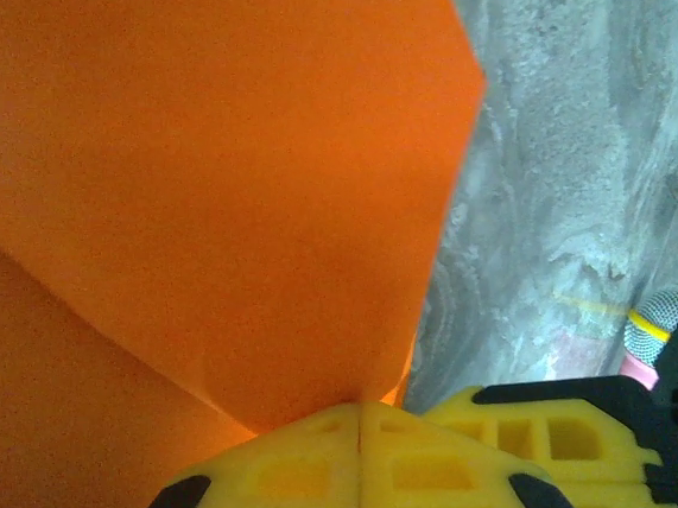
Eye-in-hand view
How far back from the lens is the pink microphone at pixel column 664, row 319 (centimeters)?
26.0 centimeters
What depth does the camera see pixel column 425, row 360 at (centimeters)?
12.3 centimeters
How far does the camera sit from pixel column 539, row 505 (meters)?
0.055 meters
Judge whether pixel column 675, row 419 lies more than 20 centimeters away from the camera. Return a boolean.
False
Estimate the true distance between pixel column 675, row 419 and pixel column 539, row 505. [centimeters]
6.5 centimeters
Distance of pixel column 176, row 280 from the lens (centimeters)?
5.9 centimeters
